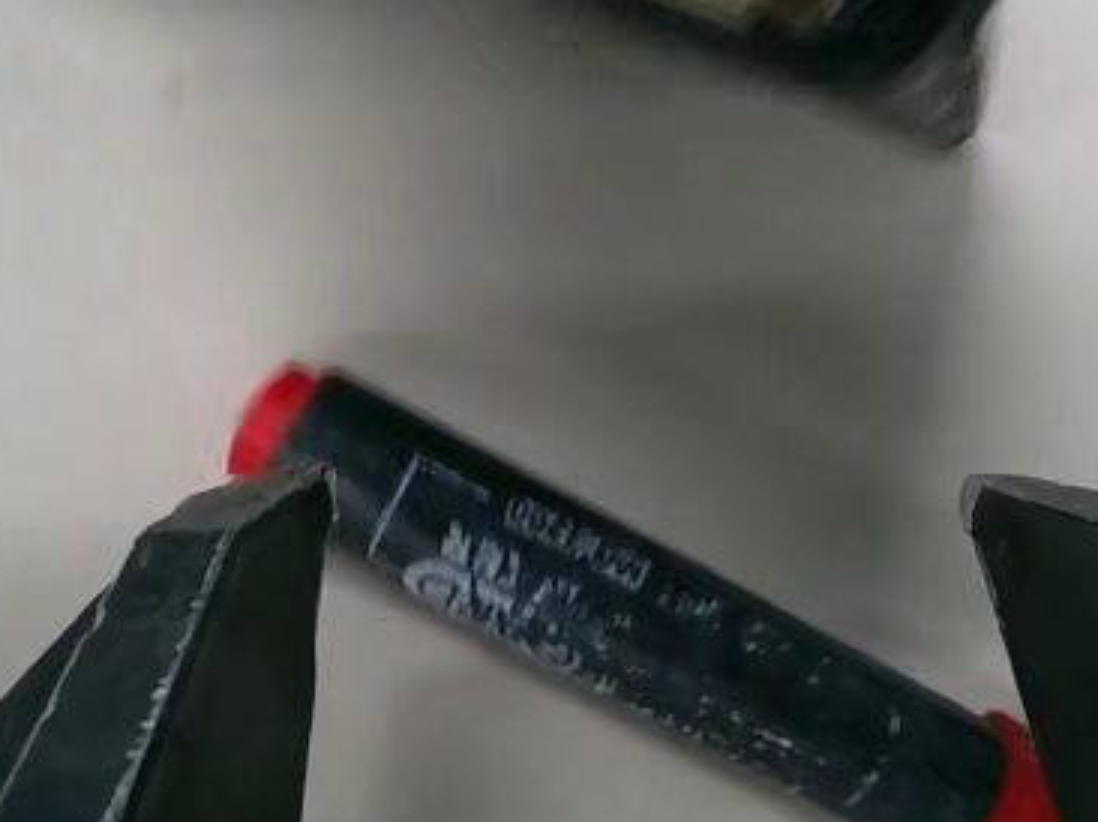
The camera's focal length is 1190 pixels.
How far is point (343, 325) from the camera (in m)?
0.156
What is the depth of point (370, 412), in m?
0.141
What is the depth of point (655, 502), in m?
0.157
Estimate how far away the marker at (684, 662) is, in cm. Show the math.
True span ≈ 2.0 cm
Edge pixels: (651, 727), (727, 580)
Span in pixels = √((727 - 651)² + (727 - 580)²) = 165 px
Distance = focal length · true span / span in pixels = 1190 · 2.0 / 165 = 14.4 cm
